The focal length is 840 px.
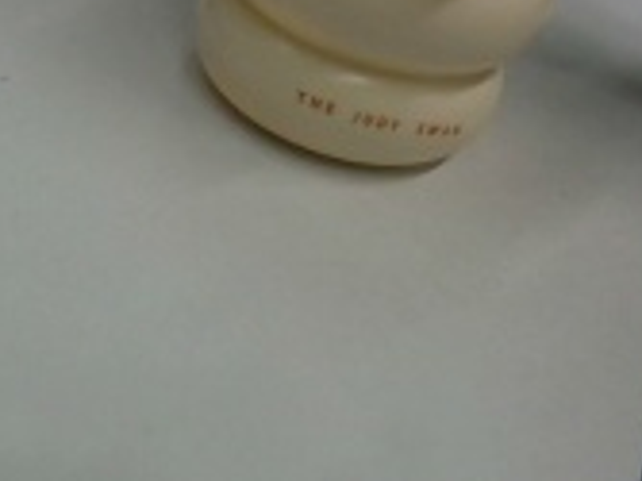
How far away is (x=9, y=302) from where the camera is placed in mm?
184

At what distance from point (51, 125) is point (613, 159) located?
205 millimetres

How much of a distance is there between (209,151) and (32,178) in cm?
5.7

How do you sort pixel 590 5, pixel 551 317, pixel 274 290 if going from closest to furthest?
pixel 274 290 → pixel 551 317 → pixel 590 5

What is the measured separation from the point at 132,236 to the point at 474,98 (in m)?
0.116

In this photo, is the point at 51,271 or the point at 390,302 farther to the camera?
the point at 390,302

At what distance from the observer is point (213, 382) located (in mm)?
187

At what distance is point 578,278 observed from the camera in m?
0.268

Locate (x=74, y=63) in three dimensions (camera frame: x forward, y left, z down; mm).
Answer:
(268, 80, -58)

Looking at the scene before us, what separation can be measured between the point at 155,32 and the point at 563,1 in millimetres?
226

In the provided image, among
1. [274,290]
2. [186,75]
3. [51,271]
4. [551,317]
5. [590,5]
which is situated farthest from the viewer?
[590,5]

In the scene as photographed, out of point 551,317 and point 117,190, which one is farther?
point 551,317

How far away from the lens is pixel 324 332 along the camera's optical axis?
212 mm

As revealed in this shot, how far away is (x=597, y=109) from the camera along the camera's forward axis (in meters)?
0.362

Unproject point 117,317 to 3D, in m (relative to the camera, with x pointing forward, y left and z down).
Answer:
(0.192, 0.048, 0.018)

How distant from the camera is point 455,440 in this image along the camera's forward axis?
201 mm

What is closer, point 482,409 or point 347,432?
point 347,432

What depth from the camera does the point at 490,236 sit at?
0.269 metres

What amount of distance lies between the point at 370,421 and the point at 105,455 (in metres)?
0.064

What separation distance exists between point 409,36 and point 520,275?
7.6 centimetres

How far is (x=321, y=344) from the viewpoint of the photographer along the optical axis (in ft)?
0.687

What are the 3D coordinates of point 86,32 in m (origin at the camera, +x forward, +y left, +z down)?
(0.283, 0.080, -0.071)

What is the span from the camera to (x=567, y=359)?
23.7cm
